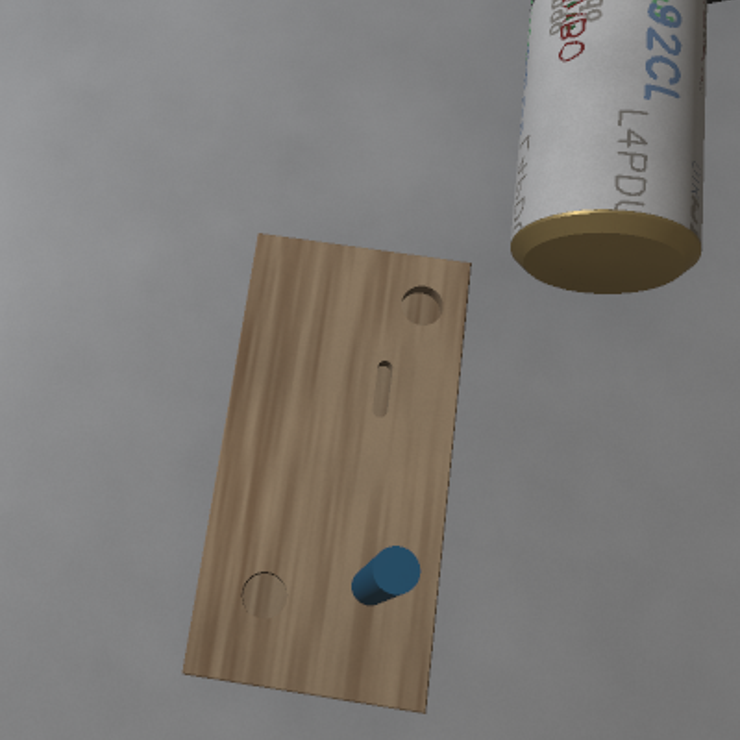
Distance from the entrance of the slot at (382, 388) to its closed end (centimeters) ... 0.6 cm
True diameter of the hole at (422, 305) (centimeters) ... 1.3 cm
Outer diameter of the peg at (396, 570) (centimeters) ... 1.0 cm
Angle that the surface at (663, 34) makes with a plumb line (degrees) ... 77°
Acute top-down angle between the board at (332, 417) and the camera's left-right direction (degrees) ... 83°
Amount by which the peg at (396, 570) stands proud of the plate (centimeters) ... 6.5 cm
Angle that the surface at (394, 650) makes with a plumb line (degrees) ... 90°
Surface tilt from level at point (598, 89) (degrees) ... 24°
